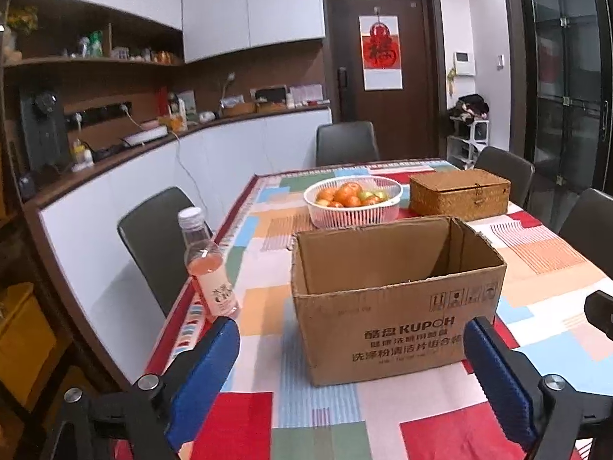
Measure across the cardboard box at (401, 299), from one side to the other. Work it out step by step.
True size ≈ 19.9 cm
Opposite edges: (392, 223), (410, 372)
Size in pixels = sqrt((410 - 392)^2 + (372 - 223)^2) = 150 px
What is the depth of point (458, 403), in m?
0.306
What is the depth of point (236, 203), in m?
0.980
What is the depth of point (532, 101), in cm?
162.6
